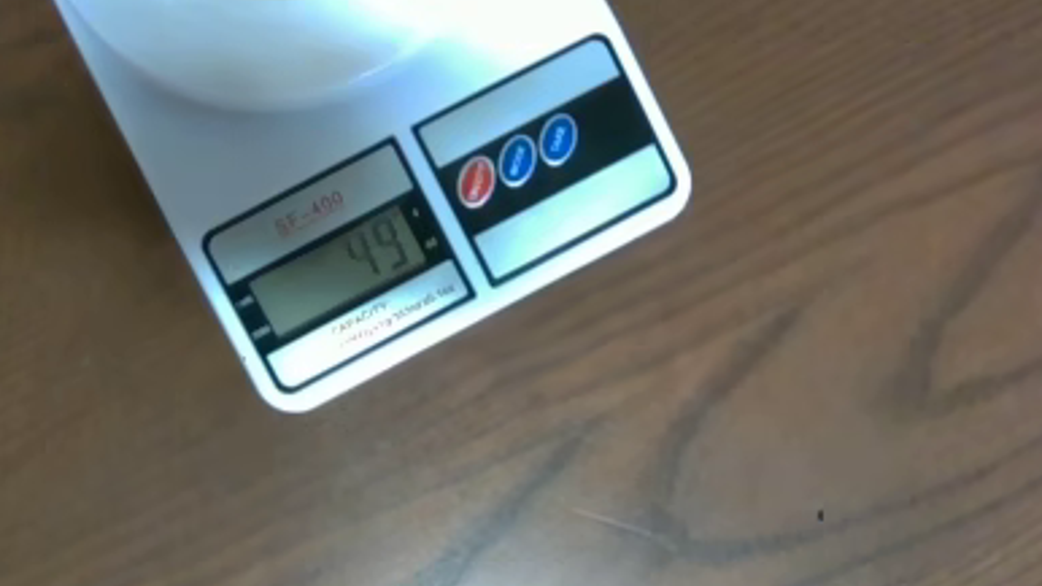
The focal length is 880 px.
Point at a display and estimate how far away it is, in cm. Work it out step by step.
Location: (371, 257)
Edges: (262, 310), (412, 235)
Size in pixels = √((412 − 262)² + (310 − 235)²) = 168 px
Physical size ≈ 5.1 cm
Depth = focal length × physical size ÷ size in pixels = 880 × 5.1 ÷ 168 = 26.7 cm
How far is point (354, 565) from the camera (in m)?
0.28
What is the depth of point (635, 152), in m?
0.27
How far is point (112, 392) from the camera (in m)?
0.28
